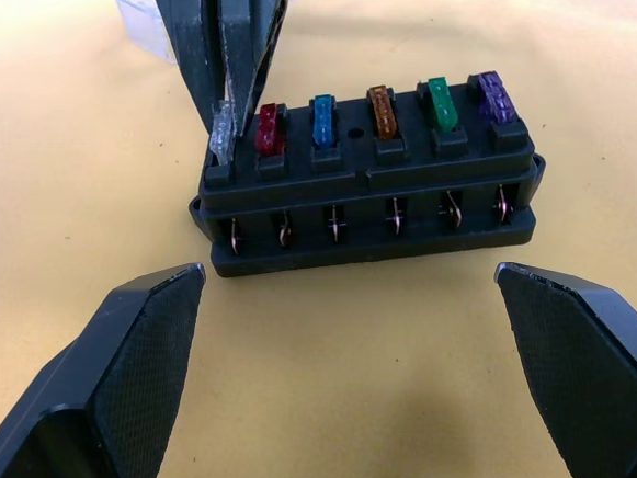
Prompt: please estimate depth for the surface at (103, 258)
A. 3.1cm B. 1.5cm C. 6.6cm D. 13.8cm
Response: D

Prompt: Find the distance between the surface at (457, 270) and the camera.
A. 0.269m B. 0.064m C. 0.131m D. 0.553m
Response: C

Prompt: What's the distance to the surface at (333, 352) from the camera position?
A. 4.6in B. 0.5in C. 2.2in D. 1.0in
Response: A

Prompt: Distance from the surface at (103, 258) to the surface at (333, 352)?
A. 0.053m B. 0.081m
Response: B

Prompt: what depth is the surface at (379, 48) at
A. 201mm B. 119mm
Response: A

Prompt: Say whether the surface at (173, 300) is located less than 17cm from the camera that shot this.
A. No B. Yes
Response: B

